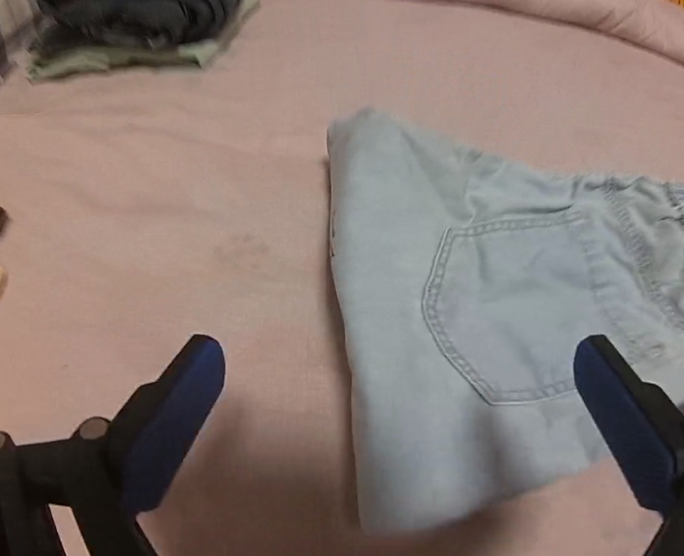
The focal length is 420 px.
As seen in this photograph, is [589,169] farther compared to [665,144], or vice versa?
[665,144]

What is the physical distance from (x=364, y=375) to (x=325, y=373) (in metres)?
0.04

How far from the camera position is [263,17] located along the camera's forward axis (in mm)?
425

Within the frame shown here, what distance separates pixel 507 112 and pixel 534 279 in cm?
21.1

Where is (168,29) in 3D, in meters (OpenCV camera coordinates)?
(-0.169, -0.217, 0.315)

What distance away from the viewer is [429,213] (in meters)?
0.21

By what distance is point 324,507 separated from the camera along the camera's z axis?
164 mm

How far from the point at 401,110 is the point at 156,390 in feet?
0.99

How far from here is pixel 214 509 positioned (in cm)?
16.0

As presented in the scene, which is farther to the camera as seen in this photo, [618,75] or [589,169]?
[618,75]

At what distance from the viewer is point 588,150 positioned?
1.038 ft

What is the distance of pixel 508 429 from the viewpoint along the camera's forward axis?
0.15m

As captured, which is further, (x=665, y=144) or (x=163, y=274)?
(x=665, y=144)

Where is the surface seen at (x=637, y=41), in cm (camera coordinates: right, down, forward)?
(47.2, -37.3, 47.6)

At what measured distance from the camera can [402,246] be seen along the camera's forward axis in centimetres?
19.6

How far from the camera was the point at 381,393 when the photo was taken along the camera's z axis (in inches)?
6.35

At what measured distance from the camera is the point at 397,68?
36.8cm

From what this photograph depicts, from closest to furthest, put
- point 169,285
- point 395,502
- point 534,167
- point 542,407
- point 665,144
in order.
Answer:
1. point 395,502
2. point 542,407
3. point 169,285
4. point 534,167
5. point 665,144

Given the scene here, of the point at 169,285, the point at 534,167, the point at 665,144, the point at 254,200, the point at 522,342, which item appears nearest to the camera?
the point at 522,342

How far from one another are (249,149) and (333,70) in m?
0.14

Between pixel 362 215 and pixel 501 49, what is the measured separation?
1.191 feet

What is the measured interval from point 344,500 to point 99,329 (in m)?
0.15

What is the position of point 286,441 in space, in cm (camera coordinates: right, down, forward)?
(-2.7, 7.4, 18.2)
